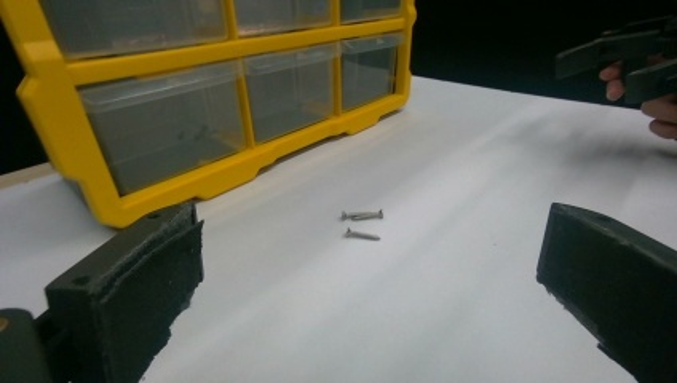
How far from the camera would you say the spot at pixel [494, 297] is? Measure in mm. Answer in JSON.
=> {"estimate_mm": 201}
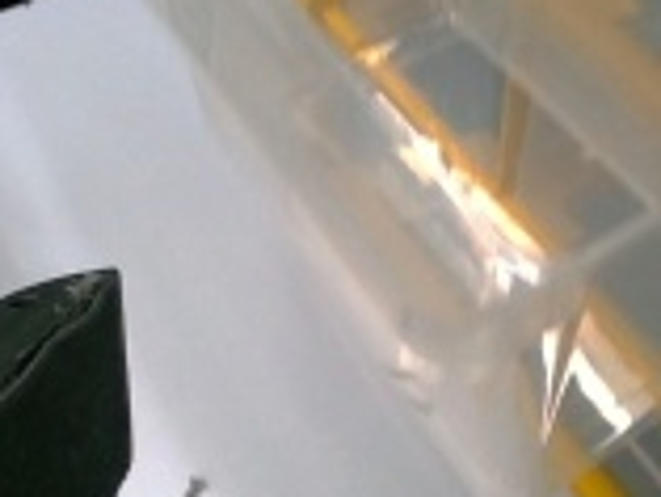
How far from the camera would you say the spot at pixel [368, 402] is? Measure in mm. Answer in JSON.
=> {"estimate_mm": 404}
